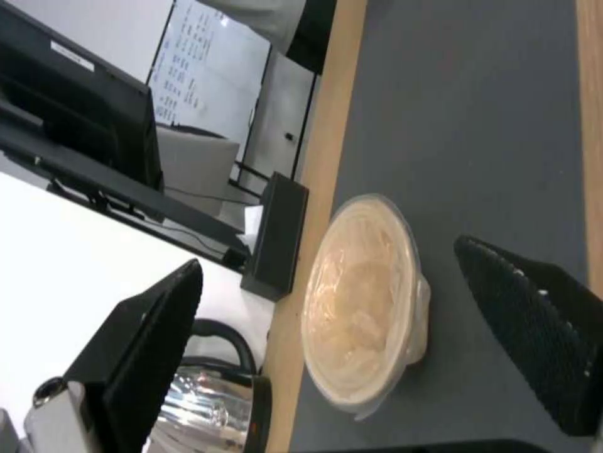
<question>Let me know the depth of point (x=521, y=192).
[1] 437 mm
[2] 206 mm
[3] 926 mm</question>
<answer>2</answer>
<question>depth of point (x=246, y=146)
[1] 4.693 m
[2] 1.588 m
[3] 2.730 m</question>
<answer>3</answer>
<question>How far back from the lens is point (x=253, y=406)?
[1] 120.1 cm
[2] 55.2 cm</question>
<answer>2</answer>
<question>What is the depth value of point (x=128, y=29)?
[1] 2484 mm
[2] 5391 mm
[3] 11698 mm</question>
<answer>1</answer>
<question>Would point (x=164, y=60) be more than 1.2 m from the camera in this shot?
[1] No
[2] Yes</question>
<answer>2</answer>
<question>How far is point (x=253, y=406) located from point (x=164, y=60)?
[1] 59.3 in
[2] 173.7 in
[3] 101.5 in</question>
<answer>3</answer>
